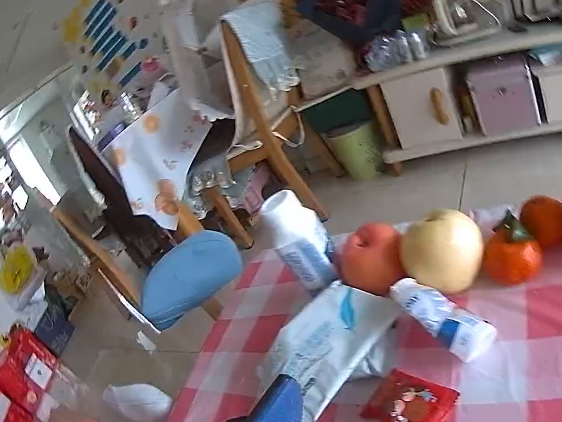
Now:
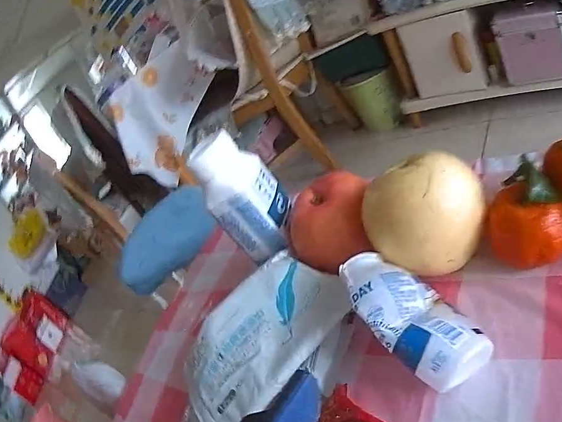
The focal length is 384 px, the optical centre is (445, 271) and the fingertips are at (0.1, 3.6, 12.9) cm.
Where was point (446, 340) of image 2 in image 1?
[469, 325]
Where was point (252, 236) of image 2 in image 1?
[311, 270]
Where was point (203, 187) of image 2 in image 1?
[268, 232]
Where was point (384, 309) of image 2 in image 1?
[428, 310]
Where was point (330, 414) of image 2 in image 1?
[392, 383]
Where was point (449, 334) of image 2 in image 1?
[470, 323]
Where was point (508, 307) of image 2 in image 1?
[501, 309]
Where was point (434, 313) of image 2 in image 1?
[457, 313]
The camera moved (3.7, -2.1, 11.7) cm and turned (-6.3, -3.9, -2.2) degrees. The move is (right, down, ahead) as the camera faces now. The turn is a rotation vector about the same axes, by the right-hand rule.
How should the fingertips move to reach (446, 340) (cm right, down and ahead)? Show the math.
Match in image 1: (469, 325)
Lens distortion: small
Without the rotation = (469, 325) rotated by (6.3, 3.9, 2.2) degrees = (494, 284)
Parallax in y = 284 - 340 = -56 px
Pixels from centre = 284 - 271 = 13 px
Depth = (focal length * move down - pixels from centre * move ahead) / parallax = (384 * (-2.1) - 13 * 11.7) / (-56) = (-806.4 - 152.1) / (-56) = -958.5 / (-56) = 17.1 cm
Right of the camera = (x - centre x) * depth / focal length = (446 - 445) * 17.1 / 384 = 0.0 cm
Down from the camera = (y - centre y) * depth / focal length = (340 - 271) * 17.1 / 384 = 3.1 cm
Offset = (right, down, depth) - fingertips = (0.0, 3.1, 17.1) - (0.1, 3.6, 12.9) = (-0.1, -0.5, 4.2) cm
Between the fingers? no
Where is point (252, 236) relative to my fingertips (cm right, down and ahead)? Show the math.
Match in image 1: (311, 270)
Lens distortion: too large to triangulate
Depth by eye: about 27.1 cm
Right of the camera: about -15.0 cm
Down from the camera: about -2.7 cm
Offset = (right, down, depth) - fingertips = (-15.0, -2.7, 27.1) - (0.1, 3.6, 12.9) = (-15.1, -6.3, 14.2) cm
Between the fingers? no
